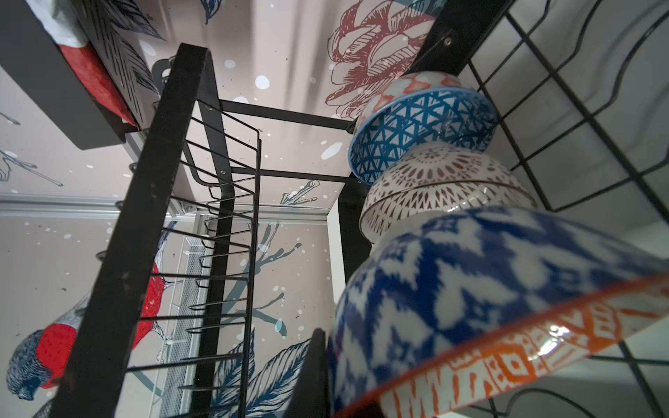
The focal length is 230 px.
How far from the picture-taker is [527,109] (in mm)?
157

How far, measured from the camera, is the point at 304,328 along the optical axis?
2.075 feet

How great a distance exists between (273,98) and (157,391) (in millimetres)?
617

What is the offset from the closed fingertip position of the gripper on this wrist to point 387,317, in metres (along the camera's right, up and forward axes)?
(0.013, 0.025, -0.038)

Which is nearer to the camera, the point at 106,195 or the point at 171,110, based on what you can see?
the point at 171,110

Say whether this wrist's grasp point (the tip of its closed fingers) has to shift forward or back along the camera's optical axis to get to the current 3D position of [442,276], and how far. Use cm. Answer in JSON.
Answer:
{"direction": "back", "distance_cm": 4.0}

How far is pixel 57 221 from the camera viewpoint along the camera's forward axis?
57.4cm

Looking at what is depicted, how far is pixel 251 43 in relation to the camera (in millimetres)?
333

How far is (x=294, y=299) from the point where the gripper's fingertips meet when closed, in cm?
60.3

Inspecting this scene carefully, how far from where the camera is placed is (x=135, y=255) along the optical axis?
0.099 meters

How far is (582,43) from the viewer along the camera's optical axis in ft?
0.431

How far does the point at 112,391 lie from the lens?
0.262 ft

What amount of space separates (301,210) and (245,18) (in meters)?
0.492

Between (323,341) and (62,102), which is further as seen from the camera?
(62,102)

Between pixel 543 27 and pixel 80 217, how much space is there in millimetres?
895

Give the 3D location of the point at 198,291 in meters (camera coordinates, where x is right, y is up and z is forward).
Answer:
(-0.307, -0.182, 0.538)

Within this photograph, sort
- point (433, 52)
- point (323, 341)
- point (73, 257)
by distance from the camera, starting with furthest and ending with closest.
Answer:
point (73, 257), point (433, 52), point (323, 341)

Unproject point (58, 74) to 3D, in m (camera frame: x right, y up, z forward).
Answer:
(-0.210, 0.094, 0.179)

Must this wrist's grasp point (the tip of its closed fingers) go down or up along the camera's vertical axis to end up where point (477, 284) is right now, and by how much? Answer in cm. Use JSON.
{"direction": "up", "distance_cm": 3.5}

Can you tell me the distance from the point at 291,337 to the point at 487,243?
65.8cm

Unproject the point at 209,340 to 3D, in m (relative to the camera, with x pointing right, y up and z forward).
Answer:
(-0.137, -0.139, 0.261)

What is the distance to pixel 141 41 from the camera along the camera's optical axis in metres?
0.320

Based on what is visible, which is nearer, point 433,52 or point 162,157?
point 162,157

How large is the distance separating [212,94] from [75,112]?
12.5cm

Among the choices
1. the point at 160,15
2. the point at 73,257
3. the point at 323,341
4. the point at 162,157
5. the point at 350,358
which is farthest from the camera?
the point at 73,257

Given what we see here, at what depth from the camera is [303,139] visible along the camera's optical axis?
0.499 m

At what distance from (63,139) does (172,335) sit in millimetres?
433
